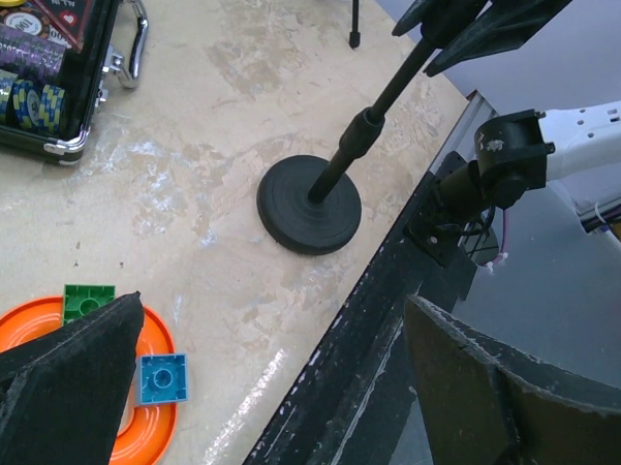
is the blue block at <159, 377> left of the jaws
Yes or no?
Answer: Yes.
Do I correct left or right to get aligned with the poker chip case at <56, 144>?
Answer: Left.
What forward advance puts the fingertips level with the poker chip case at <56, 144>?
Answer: 18.7 centimeters.
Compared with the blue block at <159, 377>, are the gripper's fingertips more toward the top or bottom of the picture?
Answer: Top.
